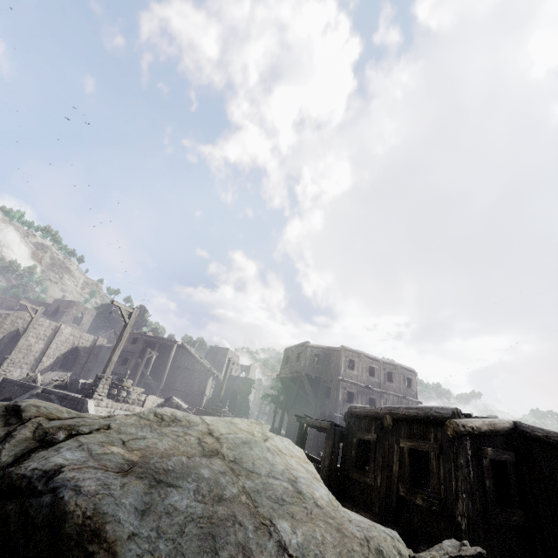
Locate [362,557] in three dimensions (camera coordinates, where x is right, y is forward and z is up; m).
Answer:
(1.14, 3.82, -3.81)

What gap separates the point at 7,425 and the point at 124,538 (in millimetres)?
2239

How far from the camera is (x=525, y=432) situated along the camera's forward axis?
7.61 metres

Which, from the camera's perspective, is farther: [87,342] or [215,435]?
[87,342]

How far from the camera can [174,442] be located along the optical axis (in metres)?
4.34

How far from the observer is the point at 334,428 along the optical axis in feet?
34.9

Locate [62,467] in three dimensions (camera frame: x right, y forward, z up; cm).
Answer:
(-216, 279, -189)

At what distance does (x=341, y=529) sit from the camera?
404 cm

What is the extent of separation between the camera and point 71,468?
2.82 m

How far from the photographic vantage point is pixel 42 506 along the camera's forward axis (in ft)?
8.23

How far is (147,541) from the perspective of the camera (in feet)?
8.71

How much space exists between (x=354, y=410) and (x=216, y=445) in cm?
748

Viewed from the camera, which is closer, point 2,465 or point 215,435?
point 2,465

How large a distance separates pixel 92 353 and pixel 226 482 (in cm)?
4187

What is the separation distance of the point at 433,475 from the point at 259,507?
562cm

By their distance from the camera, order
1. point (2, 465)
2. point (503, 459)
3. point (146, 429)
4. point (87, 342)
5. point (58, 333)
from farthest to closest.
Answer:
point (87, 342)
point (58, 333)
point (503, 459)
point (146, 429)
point (2, 465)

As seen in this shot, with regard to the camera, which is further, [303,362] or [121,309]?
[303,362]

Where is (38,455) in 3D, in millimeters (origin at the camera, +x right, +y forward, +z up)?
(-2606, 3027, -1916)

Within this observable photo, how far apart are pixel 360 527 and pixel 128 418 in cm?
403

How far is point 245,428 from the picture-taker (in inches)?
229

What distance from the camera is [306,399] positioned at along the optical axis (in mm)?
25422

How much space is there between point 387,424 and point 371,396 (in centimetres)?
1707

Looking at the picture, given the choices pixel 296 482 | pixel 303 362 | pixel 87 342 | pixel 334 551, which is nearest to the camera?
pixel 334 551
